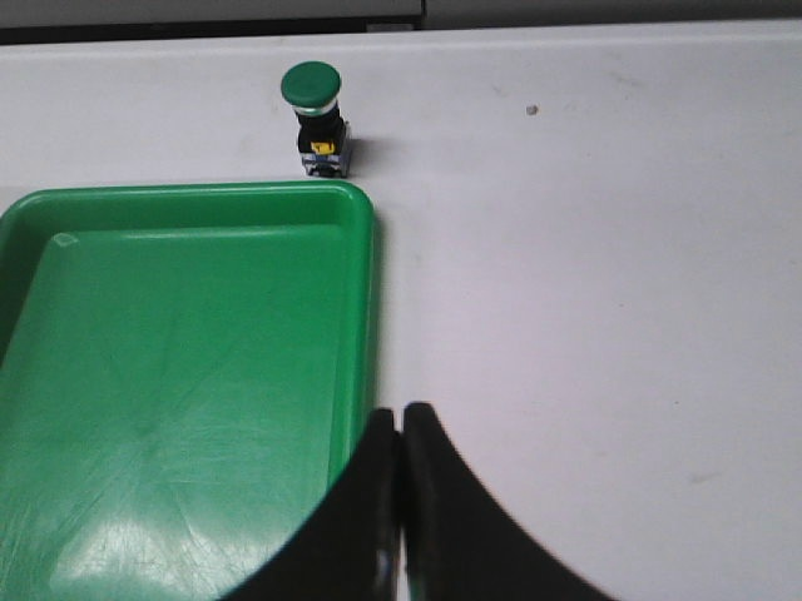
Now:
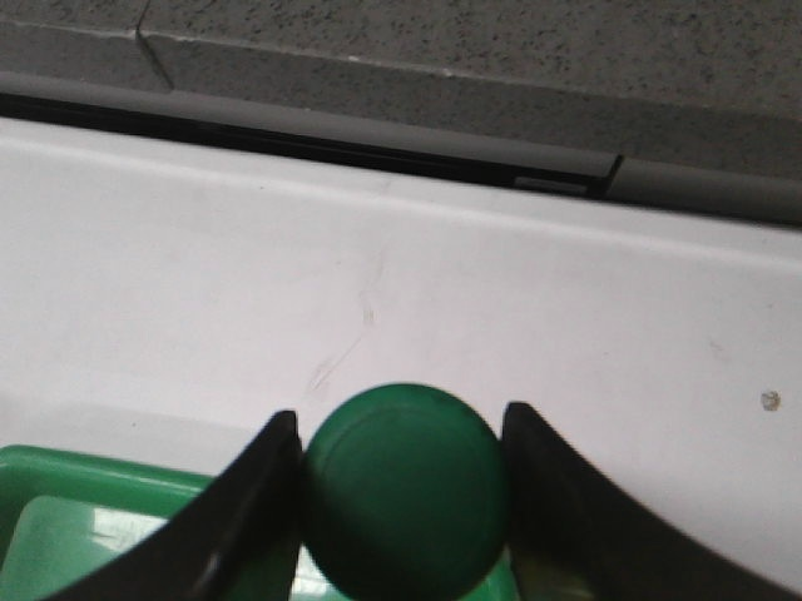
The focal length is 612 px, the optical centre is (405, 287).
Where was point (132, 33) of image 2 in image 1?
out of view
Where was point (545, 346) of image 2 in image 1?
[391, 107]
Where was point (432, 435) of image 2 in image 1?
moved
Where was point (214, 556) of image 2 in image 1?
on the gripper
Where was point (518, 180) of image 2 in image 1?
[368, 27]
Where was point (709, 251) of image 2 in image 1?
[490, 44]
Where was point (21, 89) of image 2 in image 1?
[28, 18]
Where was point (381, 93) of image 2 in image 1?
out of view
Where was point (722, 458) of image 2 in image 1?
[505, 143]
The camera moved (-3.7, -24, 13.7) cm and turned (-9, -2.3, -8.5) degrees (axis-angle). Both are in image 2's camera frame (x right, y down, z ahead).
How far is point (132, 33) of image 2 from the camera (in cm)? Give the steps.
In image 1: out of view, so can't triangulate
Depth ≈ 27.6 cm
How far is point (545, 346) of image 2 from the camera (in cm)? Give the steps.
In image 1: (391, 107)
Lens distortion: small
Without the rotation = (391, 107) rotated by (9, 2.3, 8.5) degrees = (451, -2)
Disparity in y = -2 - 346 = -348 px
Pixels from centre = -2 - 287 = -289 px
Depth = (focal length × move down - pixels from centre × move ahead) / disparity = (612 × (-24) - (-289) × 13.7) / (-348) = (-14688 - (-3959.3)) / (-348) = -10728.7 / (-348) = 30.8 cm
